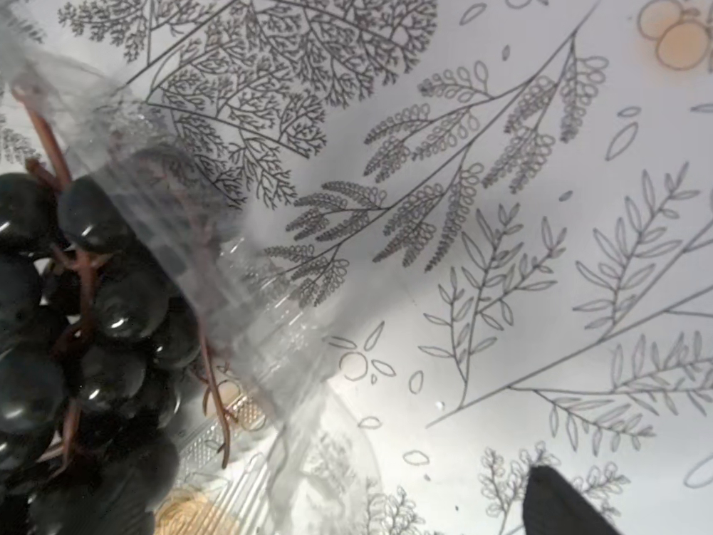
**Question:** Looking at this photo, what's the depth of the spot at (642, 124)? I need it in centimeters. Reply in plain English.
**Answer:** In camera coordinates, the spot at (642, 124) has a depth of 11.3 cm.

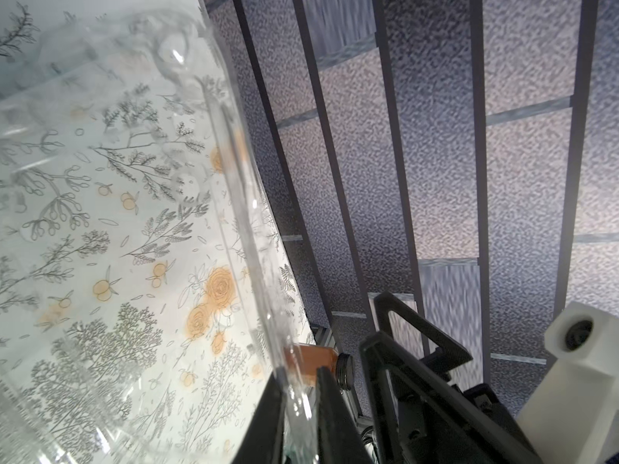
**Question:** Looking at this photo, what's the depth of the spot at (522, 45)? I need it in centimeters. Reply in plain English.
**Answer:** In camera coordinates, the spot at (522, 45) has a depth of 27.1 cm.

